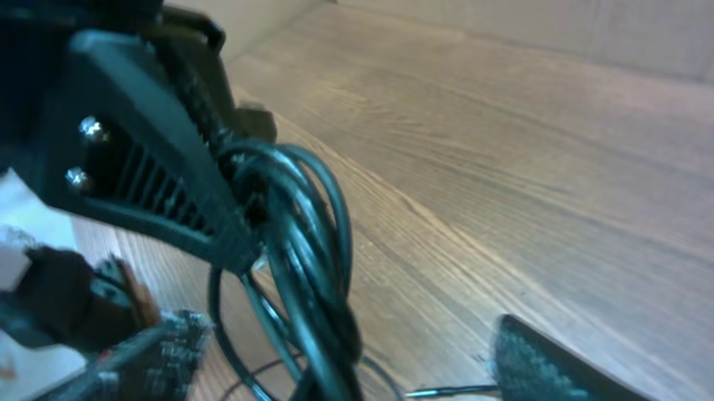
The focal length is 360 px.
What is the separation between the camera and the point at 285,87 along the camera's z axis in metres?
0.775

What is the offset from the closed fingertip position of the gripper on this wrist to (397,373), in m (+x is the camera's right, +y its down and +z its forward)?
(0.044, 0.139, 0.261)

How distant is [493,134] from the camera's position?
1.714 ft

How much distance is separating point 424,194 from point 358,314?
182 millimetres

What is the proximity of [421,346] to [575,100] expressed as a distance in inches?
16.38

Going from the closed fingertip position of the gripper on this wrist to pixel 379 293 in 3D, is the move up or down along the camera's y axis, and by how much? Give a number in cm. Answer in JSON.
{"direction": "down", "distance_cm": 7.4}

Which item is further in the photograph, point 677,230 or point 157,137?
point 677,230

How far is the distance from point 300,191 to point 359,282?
1.144 ft

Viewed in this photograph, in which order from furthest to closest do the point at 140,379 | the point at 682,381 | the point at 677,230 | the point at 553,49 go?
the point at 553,49
the point at 677,230
the point at 682,381
the point at 140,379

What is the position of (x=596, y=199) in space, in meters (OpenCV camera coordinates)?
(0.280, 0.002, 0.414)

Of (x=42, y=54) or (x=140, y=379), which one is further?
(x=42, y=54)

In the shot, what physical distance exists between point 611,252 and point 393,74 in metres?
0.478

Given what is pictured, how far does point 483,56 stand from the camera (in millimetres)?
652

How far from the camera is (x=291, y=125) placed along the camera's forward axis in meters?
0.677

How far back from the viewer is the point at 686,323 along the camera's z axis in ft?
1.038

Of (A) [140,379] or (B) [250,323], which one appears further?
(B) [250,323]

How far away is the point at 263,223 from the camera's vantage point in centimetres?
11.7

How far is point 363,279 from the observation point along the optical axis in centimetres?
43.3

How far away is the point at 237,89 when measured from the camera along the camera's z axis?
0.835 metres

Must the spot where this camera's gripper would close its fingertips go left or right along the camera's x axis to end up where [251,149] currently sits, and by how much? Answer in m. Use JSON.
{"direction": "left", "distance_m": 0.032}

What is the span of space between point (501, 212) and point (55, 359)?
0.620m

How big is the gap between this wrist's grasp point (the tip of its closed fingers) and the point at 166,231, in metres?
0.072

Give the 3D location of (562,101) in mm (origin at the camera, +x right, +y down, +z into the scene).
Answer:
(307, -142, 527)

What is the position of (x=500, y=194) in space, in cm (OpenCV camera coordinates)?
(18.5, -0.5, 45.5)

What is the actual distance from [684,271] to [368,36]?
2.319 feet

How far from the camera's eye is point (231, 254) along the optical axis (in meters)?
0.118

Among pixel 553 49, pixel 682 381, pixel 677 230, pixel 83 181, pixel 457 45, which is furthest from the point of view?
pixel 457 45
